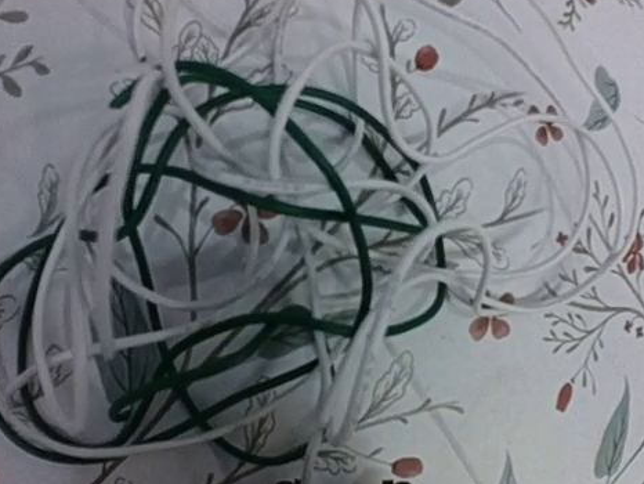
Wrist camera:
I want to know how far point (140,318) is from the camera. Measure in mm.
About 89 millimeters.
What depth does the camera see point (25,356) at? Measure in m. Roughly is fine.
About 0.08 meters.
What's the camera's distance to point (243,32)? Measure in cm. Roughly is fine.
About 10 centimeters.
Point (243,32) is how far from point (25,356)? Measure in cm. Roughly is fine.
About 8 centimeters.
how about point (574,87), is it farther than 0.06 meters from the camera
Yes.
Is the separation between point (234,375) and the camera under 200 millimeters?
Yes.
